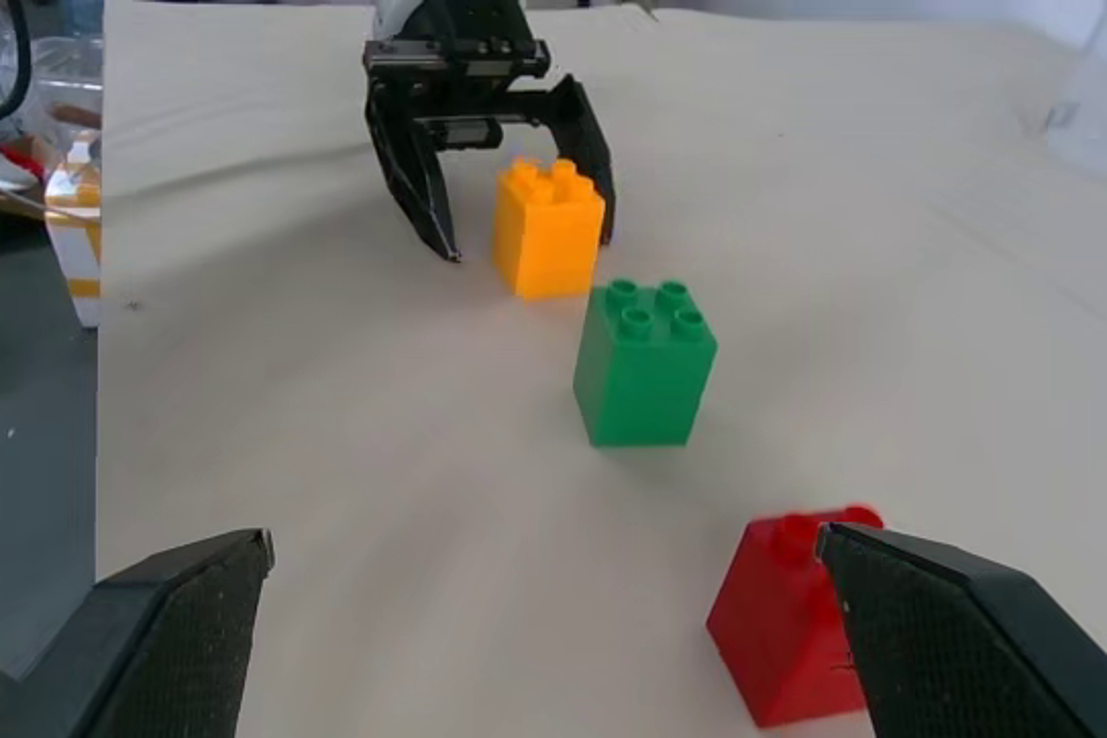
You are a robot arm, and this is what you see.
### Which half of the picture would contain the red cube at x=775, y=616, left or right, after a flip that keeps the top and bottom edges where they are?
left

### Which of the red cube at x=775, y=616 or the green cube at x=649, y=345 leaves more empty space between itself and the bottom of the image?
the green cube

